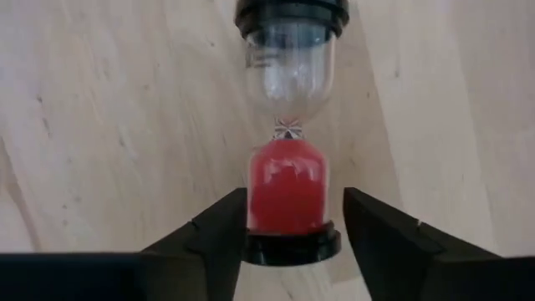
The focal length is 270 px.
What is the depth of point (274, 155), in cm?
9.5
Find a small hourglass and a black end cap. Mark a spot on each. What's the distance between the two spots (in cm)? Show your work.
Small hourglass: pixel (290, 28), depth ≈ 9.2 cm
Black end cap: pixel (288, 250), depth ≈ 8.8 cm
Offset across the image ≈ 7.4 cm
Depth offset = 9.2 − 8.8 = 0.4 cm
Distance = √(offset across the image² + depth offset²) = √(7.4² + 0.4²) = 7.4 cm
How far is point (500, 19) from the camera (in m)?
0.14
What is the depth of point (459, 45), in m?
0.14
